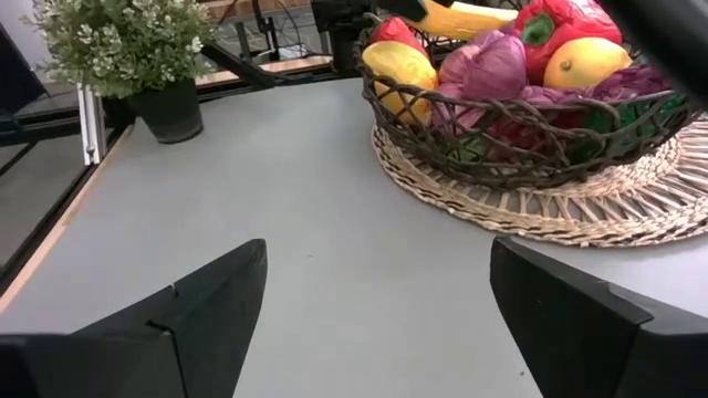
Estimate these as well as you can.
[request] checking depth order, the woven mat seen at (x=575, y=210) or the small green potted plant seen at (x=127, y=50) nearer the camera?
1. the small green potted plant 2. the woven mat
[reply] 2
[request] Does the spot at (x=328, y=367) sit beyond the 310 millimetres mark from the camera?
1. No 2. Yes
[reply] 1
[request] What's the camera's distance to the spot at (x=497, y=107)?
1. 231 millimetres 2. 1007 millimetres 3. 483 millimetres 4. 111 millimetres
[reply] 1
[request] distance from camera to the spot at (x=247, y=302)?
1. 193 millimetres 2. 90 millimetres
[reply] 2
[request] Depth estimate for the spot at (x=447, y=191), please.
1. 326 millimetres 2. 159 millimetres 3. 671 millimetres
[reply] 1
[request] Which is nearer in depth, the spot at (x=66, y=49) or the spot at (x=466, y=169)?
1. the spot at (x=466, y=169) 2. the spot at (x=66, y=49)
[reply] 1
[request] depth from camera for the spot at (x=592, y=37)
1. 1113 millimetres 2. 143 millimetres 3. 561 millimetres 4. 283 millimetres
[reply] 4
